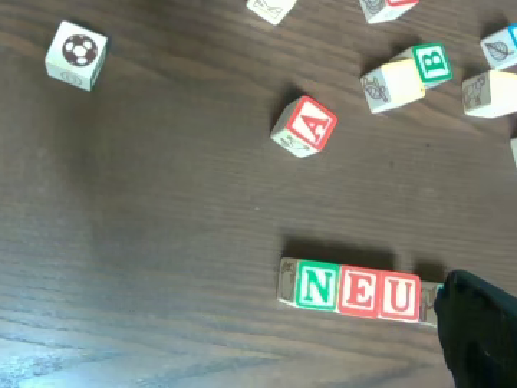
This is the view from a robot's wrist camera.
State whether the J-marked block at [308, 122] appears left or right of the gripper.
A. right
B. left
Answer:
A
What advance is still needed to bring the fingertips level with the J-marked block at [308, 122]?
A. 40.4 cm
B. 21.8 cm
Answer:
B
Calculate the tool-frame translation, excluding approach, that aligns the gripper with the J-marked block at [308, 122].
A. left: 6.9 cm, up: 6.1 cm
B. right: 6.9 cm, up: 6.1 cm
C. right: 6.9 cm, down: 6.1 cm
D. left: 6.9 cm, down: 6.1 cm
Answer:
C
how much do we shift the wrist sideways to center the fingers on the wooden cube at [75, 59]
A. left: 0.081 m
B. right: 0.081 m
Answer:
A
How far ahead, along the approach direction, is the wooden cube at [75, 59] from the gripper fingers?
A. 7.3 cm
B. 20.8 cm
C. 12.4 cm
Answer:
B
